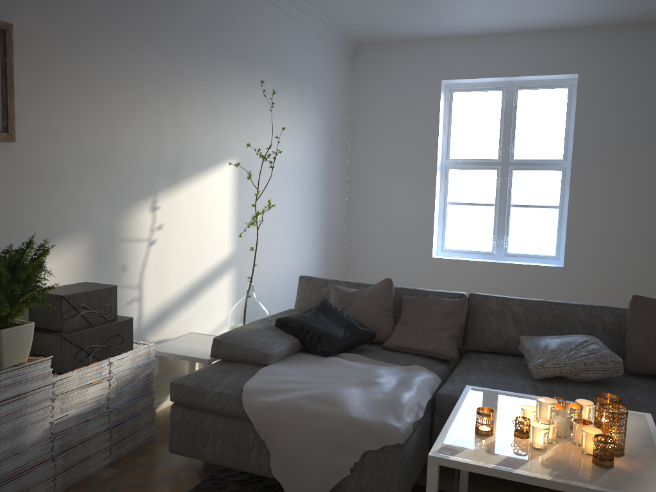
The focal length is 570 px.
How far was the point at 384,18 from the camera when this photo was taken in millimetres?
4847

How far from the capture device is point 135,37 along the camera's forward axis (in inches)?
116

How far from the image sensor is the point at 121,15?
2.85m

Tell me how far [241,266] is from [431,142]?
2482 mm

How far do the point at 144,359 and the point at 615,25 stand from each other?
4641 millimetres

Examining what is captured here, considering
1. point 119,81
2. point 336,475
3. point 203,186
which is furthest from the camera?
point 203,186

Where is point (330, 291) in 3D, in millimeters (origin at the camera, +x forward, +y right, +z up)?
(3576, 14, -232)

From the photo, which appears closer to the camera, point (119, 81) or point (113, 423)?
point (113, 423)

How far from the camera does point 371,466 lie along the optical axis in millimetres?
2175

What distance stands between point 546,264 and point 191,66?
3.64 metres

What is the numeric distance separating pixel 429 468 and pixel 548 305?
5.61 ft

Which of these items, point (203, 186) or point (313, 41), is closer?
point (203, 186)

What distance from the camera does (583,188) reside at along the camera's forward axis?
5043 millimetres

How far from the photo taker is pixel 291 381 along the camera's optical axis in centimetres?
250

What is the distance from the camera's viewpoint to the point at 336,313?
10.4 ft

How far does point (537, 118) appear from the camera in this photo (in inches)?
212

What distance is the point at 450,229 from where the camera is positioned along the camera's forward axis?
228 inches

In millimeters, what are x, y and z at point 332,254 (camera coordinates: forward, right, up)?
(5680, 48, 10)

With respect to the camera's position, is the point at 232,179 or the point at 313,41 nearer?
the point at 232,179

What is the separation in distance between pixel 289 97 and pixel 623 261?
10.5ft

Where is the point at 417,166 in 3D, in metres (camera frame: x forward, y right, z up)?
(5.60, 0.88, 0.88)

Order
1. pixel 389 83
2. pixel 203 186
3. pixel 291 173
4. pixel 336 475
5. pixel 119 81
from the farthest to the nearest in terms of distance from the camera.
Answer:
pixel 389 83
pixel 291 173
pixel 203 186
pixel 119 81
pixel 336 475

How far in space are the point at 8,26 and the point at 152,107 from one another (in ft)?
2.95
